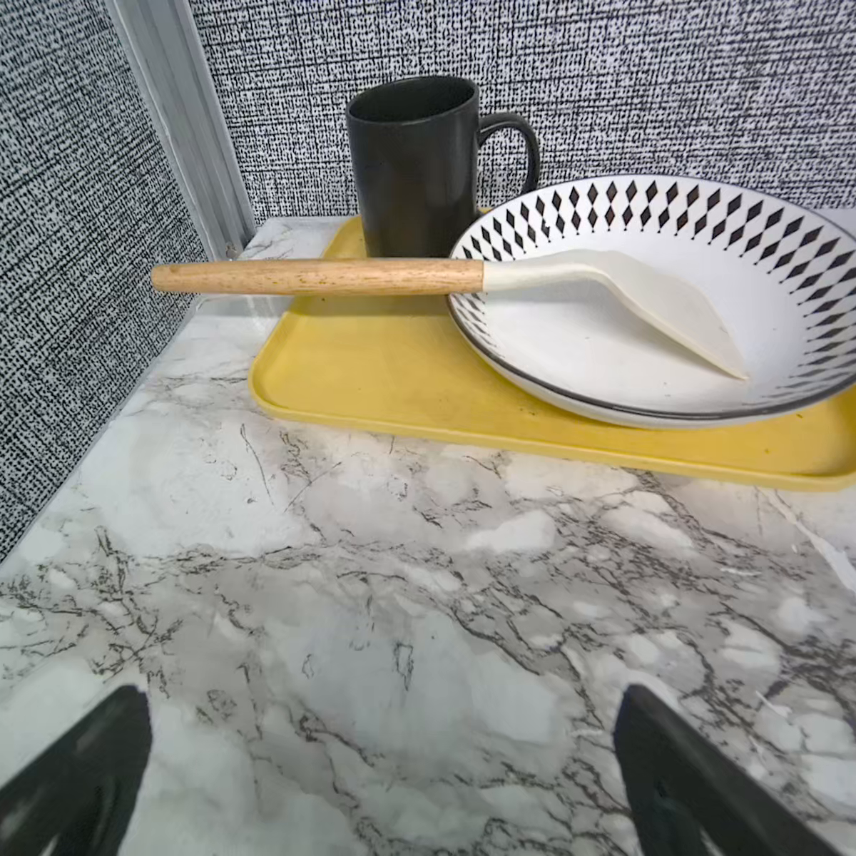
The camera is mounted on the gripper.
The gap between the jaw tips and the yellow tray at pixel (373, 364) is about 20.2 centimetres.
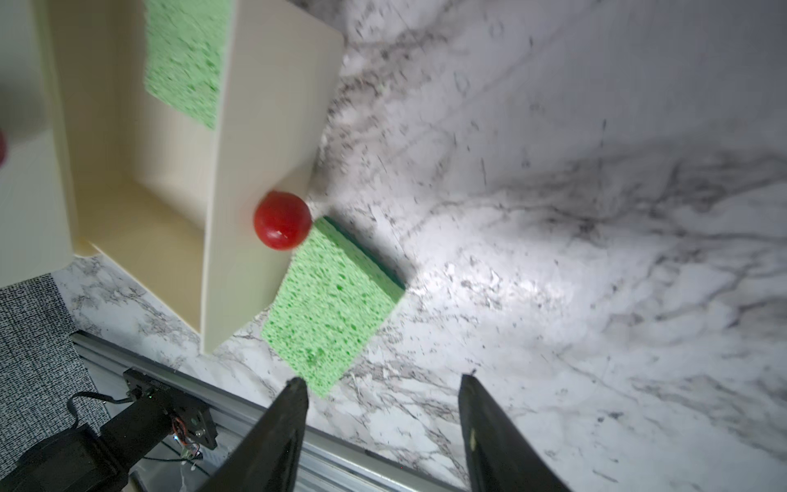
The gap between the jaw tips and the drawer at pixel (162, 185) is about 26.1 centimetres.
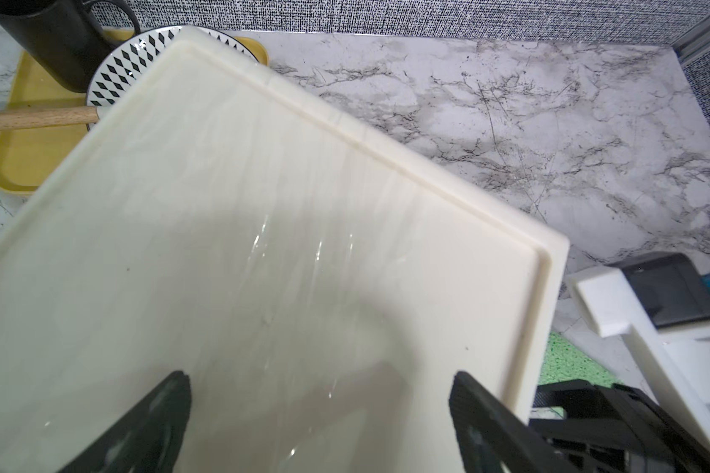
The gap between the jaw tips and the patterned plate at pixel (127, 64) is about 40.0 centimetres.
